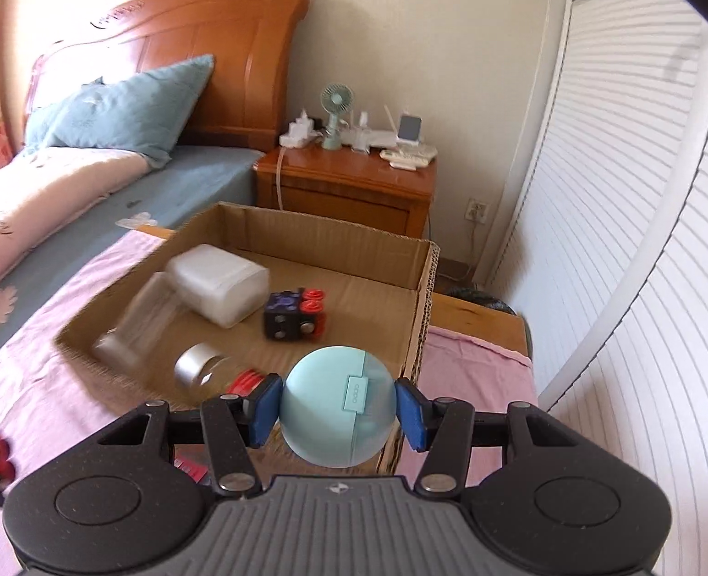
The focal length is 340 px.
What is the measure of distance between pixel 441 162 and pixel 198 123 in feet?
2.81

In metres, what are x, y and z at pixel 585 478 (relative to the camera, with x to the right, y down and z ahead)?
(0.047, 0.037, 0.048)

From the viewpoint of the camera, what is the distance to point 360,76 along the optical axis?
985 mm

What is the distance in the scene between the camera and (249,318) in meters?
0.30

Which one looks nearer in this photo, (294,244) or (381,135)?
(294,244)

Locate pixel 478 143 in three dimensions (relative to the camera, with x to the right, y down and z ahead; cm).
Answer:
(43.0, -50.0, 104.6)

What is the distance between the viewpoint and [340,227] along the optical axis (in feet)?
1.14

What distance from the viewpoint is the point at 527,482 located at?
0.05 meters

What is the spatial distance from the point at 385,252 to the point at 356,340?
101 millimetres

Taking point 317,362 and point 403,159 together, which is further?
point 403,159

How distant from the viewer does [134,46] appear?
881 mm

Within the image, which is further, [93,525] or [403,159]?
[403,159]

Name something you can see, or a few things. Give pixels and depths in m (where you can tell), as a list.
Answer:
- silver lid (197,363): 0.209 m
- pale blue ball-shaped case (337,412): 0.112 m
- open cardboard box (424,283)
- nightstand (346,182): 0.824 m
- white plastic container (222,283): 0.270 m

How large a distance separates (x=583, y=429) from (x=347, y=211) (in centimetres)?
73.1

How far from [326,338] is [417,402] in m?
0.20

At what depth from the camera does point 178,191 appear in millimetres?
730

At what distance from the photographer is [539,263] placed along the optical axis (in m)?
0.83

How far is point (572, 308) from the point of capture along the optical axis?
0.60m
